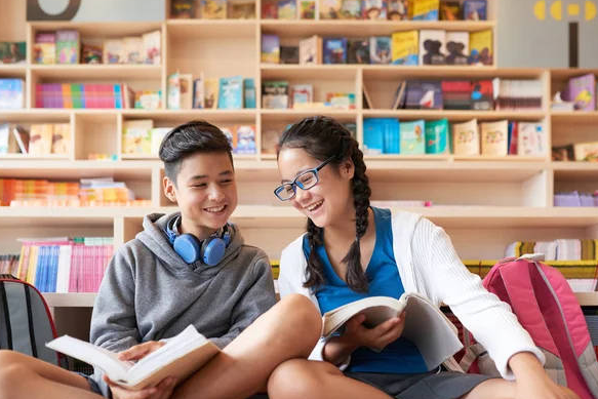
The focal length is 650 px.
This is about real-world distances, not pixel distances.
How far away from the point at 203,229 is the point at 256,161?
7.07 feet

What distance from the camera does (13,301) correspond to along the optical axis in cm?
151

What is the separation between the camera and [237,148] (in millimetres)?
4044

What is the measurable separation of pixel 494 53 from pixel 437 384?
313 cm

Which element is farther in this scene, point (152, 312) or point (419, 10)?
point (419, 10)

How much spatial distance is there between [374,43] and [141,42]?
1.50 metres

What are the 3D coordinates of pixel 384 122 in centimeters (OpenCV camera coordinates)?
(54, -49, 409)

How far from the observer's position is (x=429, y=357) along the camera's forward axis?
1.37 meters

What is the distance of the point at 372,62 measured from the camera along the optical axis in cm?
414

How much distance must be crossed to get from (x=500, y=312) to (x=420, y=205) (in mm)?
2654

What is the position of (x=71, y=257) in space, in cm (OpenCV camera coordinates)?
(-124, 32, 353)

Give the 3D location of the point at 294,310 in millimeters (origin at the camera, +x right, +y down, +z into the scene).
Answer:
(-7, 200, 1166)

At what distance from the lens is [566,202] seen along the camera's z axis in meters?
3.88

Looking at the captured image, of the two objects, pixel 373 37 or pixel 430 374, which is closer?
pixel 430 374

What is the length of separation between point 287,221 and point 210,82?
1.09 meters

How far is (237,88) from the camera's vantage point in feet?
13.4

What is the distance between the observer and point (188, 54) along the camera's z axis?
4.27 m

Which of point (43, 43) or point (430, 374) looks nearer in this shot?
point (430, 374)

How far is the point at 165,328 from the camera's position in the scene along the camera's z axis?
1.51m

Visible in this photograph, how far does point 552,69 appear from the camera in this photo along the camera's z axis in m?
3.99

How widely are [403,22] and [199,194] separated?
9.40 feet
